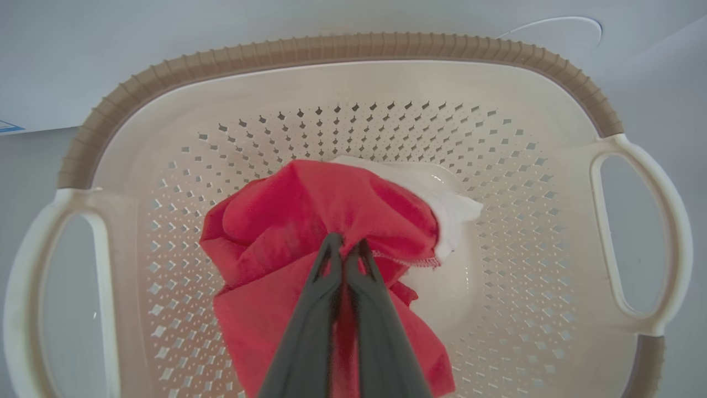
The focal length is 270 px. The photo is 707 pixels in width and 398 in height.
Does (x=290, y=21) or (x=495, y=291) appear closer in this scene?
(x=290, y=21)

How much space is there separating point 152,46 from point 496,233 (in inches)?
10.54

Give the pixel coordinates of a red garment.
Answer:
[298, 210]

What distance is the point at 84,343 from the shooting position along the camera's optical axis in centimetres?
23.9

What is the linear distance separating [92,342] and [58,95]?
21.9 cm

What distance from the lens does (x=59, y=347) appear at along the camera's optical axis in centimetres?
23.5

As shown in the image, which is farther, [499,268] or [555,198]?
[499,268]

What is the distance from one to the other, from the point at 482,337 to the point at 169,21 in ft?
0.954

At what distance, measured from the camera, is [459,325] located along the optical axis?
0.215 metres

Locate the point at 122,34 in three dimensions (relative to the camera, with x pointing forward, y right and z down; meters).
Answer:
(0.153, -0.139, -0.108)

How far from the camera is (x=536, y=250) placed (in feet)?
0.567

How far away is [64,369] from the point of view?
0.767 ft

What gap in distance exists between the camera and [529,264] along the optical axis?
0.581 ft

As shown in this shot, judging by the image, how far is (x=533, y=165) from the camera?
0.167 meters

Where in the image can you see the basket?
[342,47]

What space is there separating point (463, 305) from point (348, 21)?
22.7 centimetres

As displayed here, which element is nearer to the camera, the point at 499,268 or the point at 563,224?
the point at 563,224

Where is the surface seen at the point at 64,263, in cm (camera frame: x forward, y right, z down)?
(24.4, -27.7, 4.8)

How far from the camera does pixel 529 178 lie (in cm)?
17.1
